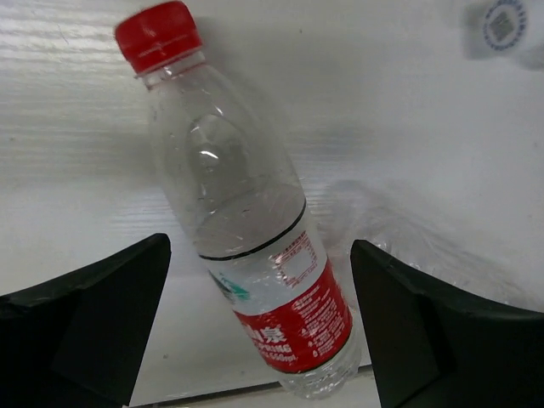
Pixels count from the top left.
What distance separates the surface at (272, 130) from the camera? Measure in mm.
193
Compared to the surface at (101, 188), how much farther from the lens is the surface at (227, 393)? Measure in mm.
81
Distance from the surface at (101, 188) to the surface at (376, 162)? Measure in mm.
166
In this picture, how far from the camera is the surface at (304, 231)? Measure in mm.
160
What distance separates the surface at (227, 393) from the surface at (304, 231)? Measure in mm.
179
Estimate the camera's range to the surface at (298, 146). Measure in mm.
201
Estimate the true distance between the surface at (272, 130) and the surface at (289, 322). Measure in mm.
106
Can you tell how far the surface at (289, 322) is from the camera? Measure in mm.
168
